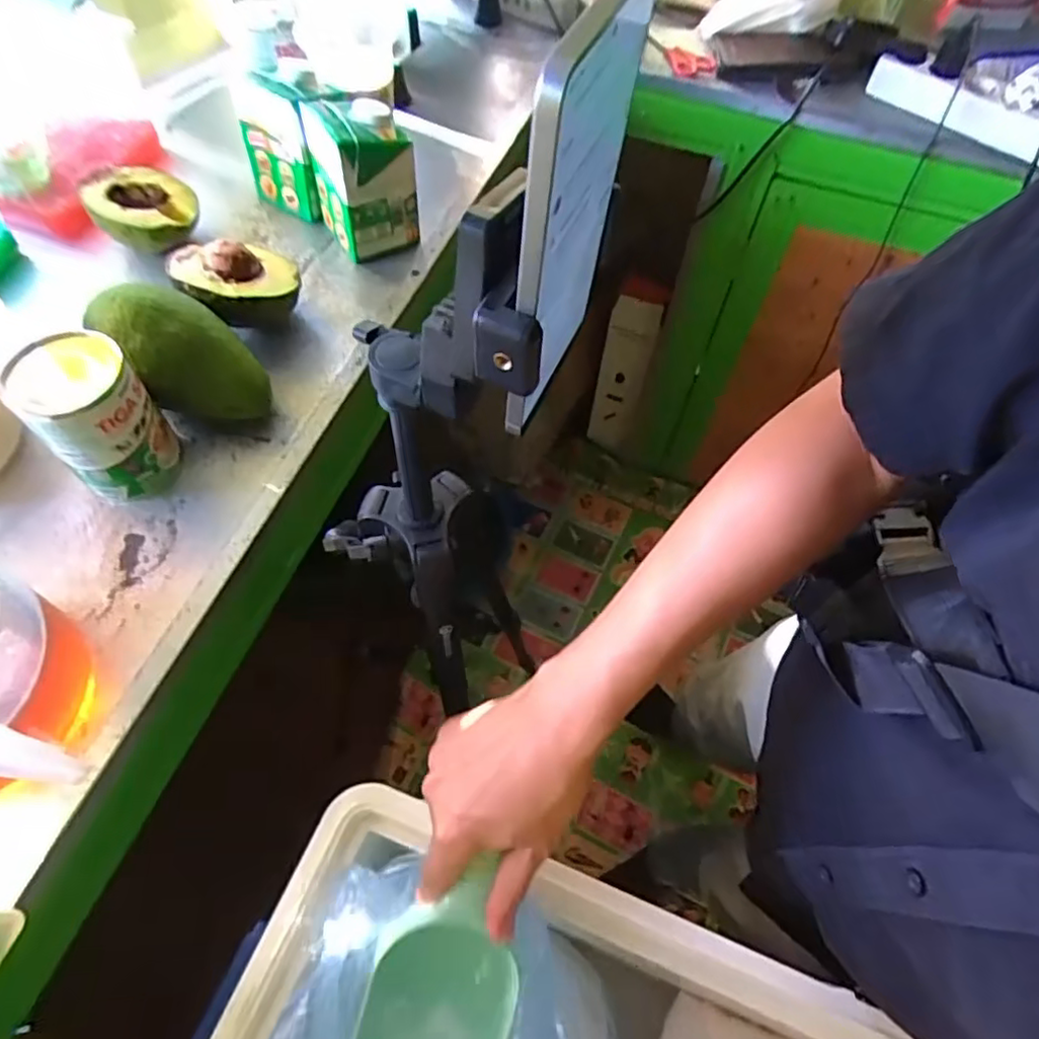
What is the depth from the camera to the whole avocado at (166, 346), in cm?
50.5
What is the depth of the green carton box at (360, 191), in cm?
59.4
